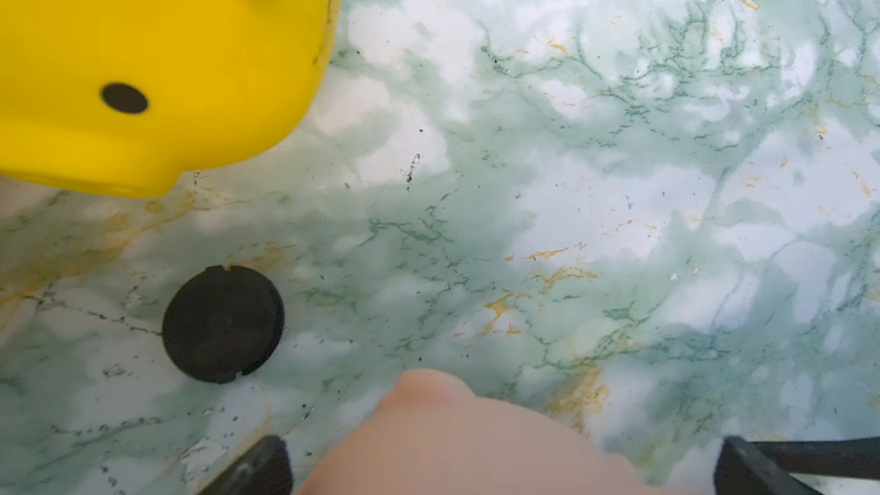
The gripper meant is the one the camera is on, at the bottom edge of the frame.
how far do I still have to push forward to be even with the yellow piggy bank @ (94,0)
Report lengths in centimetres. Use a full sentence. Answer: In the gripper's forward direction, the gap from the tips to the yellow piggy bank @ (94,0) measures 1.9 cm.
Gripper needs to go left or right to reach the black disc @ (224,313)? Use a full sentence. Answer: The lateral correction needed for the black disc @ (224,313) is to the left.
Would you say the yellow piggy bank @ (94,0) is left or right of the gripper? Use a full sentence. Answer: To line up with the yellow piggy bank @ (94,0), the gripper must shift left.
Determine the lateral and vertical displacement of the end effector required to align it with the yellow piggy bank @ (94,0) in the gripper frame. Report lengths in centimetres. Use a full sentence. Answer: To center the yellow piggy bank @ (94,0) on the tool axis, the gripper moves 6.8 cm left and 8.5 cm up.
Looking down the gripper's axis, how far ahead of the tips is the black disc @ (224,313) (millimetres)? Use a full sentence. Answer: Along where the gripper points, the separation between its tips and the black disc @ (224,313) is 53 mm.
